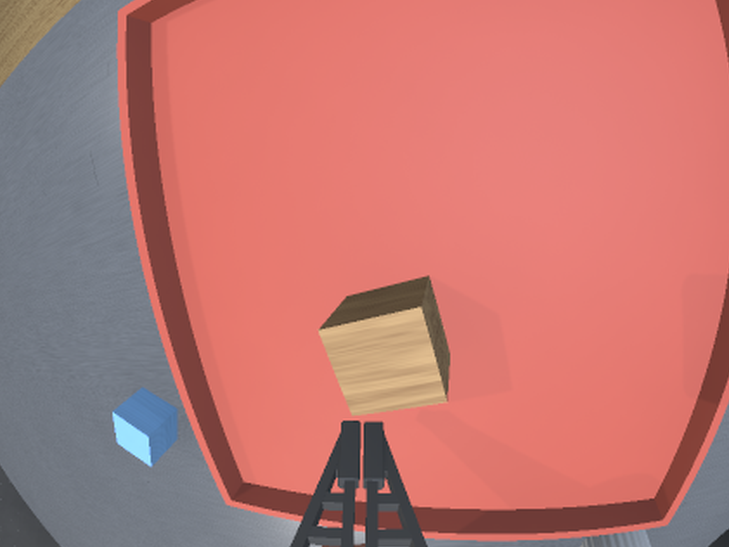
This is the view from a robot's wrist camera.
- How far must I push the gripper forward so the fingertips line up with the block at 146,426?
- Approx. 2.4 centimeters
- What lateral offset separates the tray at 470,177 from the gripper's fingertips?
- 3.5 centimeters right
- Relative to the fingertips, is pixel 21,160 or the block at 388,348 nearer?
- The block at 388,348
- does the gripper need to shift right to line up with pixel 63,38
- No
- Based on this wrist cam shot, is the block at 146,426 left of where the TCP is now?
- Yes
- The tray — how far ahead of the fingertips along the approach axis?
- Approx. 4.1 centimeters
